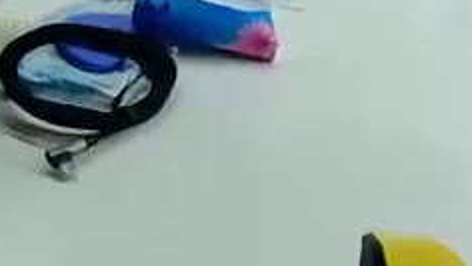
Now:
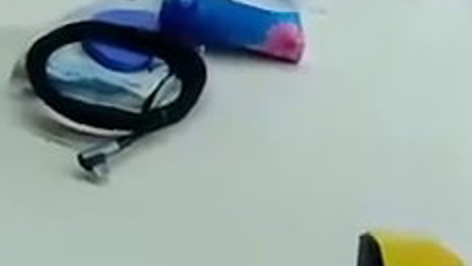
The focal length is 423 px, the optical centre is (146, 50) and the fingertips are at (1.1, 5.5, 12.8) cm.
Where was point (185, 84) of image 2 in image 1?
[155, 83]
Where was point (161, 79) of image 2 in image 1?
[131, 78]
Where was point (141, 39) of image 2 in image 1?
[113, 40]
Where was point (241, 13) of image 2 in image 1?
[212, 13]
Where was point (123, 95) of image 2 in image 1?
[92, 94]
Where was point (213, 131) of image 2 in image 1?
[186, 129]
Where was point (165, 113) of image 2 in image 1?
[132, 111]
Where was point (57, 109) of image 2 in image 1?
[27, 109]
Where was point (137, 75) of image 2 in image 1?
[107, 75]
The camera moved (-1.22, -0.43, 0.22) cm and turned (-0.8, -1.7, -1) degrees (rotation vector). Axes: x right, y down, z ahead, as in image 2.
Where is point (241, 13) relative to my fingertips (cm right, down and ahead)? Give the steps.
Same point in image 1: (212, 13)
Lens distortion: too large to triangulate
Depth ≈ 37.1 cm
Right of the camera ≈ 8.4 cm
Down from the camera ≈ -3.4 cm
Offset = (right, down, depth) − fingertips = (8.4, -3.4, 37.1) − (1.1, 5.5, 12.8) = (7.3, -8.9, 24.3) cm
If I closed now, would that point be between the fingertips? no
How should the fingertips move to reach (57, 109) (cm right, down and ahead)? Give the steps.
Same point in image 1: (27, 109)
Lens distortion: too large to triangulate
Depth ≈ 26.5 cm
Right of the camera ≈ -5.8 cm
Down from the camera ≈ 3.7 cm
Offset = (right, down, depth) − fingertips = (-5.8, 3.7, 26.5) − (1.1, 5.5, 12.8) = (-6.9, -1.8, 13.7) cm
If I closed now, would that point be between the fingertips? no
